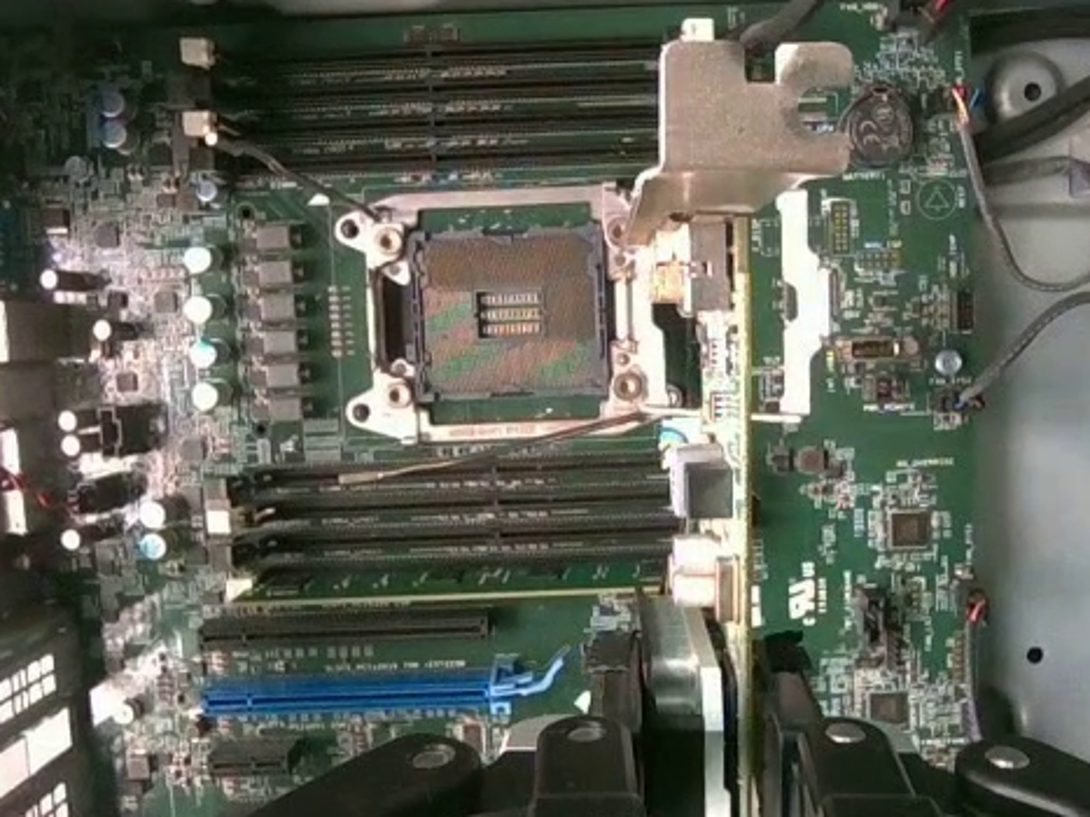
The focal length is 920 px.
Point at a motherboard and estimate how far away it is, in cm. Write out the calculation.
Pixel: (376, 449)
Endpoints: (18, 454), (952, 401)
Apparent size = √((952 - 18)² + (454 - 401)²) = 936 px
True size ≈ 28.0 cm
Depth = focal length × true size / apparent size = 920 × 28.0 / 936 = 27.5 cm
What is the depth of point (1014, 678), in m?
0.309
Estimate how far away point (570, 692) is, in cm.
29.0
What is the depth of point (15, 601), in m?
0.277
